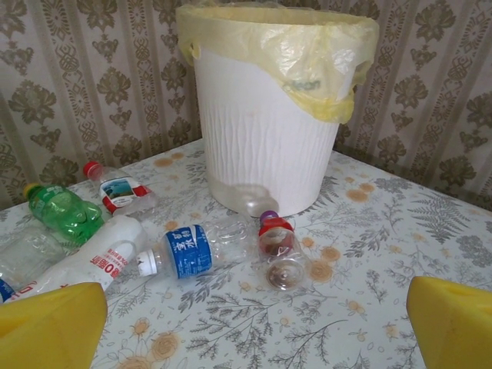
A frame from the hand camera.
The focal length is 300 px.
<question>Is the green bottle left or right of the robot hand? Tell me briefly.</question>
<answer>I'm going with left.</answer>
